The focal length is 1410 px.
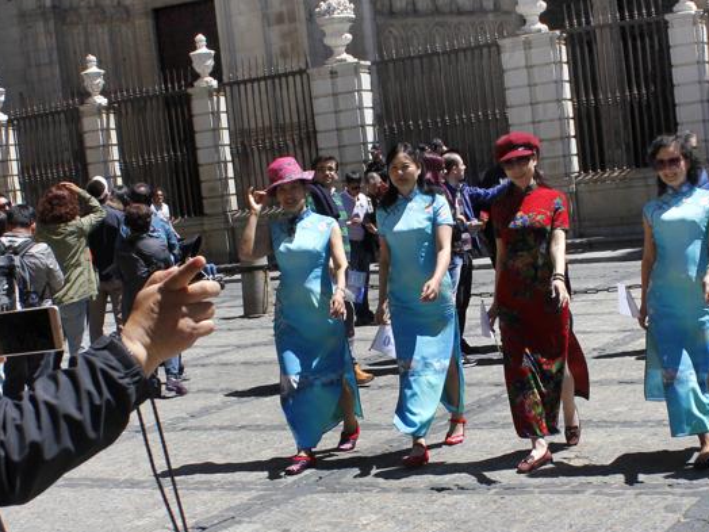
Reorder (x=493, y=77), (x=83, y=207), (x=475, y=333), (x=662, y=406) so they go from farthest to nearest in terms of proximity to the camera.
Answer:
(x=493, y=77)
(x=475, y=333)
(x=83, y=207)
(x=662, y=406)

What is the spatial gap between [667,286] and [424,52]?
1234 centimetres

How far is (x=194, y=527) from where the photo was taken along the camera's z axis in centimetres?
621

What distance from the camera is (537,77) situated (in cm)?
1782

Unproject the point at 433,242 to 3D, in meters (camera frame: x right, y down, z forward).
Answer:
(0.41, -0.12, 7.26)

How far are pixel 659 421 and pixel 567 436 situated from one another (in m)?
0.69

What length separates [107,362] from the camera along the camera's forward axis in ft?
6.76

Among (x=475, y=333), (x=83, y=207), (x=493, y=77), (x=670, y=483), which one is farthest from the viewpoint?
(x=493, y=77)

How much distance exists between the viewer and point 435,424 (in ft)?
26.5

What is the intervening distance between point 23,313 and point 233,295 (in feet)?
49.9

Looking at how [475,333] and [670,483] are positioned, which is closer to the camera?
[670,483]

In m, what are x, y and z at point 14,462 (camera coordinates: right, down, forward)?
(-0.47, 0.27, 1.95)

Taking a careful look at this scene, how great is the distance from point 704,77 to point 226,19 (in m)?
8.42

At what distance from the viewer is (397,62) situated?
64.8ft

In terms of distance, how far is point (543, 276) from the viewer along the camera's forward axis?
6.83m

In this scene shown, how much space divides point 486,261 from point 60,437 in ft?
55.3

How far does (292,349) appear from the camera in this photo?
743 cm

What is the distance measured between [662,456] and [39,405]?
5087 mm

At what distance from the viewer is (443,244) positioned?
719 cm

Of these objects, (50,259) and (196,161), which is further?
(196,161)

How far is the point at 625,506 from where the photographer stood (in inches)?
229

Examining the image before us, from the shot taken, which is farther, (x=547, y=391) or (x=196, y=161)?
(x=196, y=161)

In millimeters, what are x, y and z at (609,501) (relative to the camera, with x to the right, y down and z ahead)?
(1086, 1002, 5934)
